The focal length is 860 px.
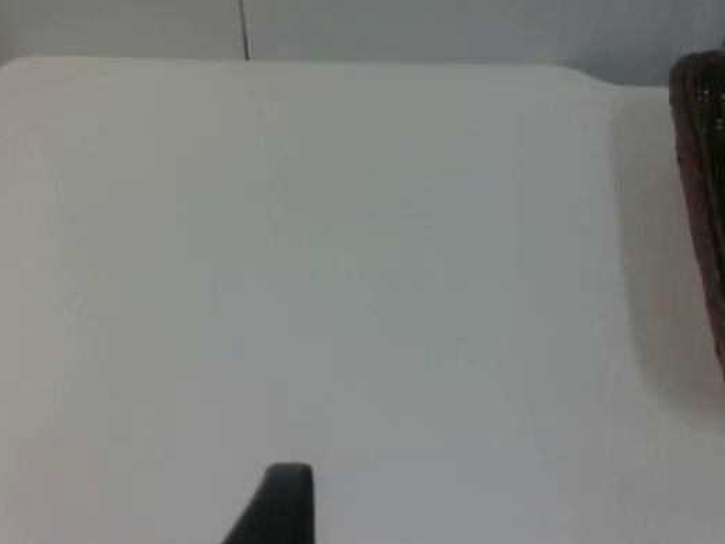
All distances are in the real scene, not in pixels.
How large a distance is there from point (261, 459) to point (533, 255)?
236 millimetres

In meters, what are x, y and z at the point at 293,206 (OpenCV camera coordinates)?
(-0.050, -0.047, 0.616)

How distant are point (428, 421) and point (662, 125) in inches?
13.36

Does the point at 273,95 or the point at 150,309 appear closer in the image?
the point at 150,309

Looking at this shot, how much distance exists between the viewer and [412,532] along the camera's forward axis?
1.483 feet

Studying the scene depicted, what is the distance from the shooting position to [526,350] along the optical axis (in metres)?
0.53

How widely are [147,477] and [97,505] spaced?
29 millimetres

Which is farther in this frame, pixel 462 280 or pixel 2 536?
pixel 462 280

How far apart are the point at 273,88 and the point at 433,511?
39.0 centimetres

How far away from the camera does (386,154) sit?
658 millimetres

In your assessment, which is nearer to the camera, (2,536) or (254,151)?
(2,536)

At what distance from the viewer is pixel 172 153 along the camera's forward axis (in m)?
0.65

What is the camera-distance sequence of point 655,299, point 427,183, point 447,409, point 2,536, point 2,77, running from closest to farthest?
point 2,536 → point 447,409 → point 655,299 → point 427,183 → point 2,77

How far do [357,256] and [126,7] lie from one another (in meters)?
0.29

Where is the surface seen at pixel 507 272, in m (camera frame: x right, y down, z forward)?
(0.097, 0.000, 0.578)

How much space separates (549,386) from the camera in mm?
516

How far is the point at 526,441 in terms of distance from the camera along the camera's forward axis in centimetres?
49.1

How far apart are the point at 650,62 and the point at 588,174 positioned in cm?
15.6

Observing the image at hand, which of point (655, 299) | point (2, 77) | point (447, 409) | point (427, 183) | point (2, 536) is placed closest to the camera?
point (2, 536)

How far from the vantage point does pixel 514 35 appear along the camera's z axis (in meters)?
0.71

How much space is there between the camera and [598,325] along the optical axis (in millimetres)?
550

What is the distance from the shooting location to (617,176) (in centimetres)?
64.5

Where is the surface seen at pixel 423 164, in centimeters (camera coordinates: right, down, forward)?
(4.6, -8.1, 65.0)
